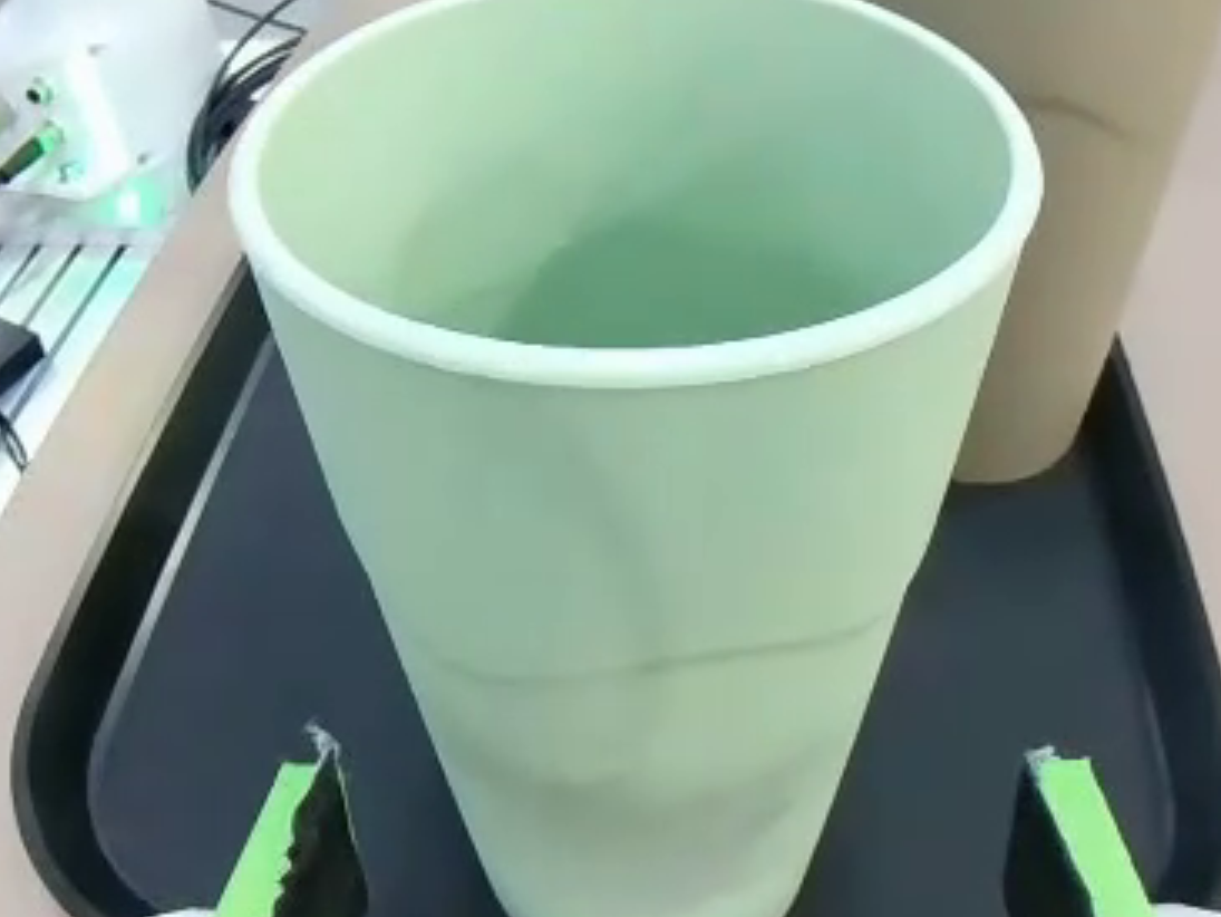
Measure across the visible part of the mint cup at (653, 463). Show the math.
Real size: about 7.4 cm
Edges: (276, 337), (920, 552)
Size in the image = sqrt((920 - 276)^2 + (552 - 337)^2) = 679 px
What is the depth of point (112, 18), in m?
0.62
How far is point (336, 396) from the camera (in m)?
0.11
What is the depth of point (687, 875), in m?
0.18
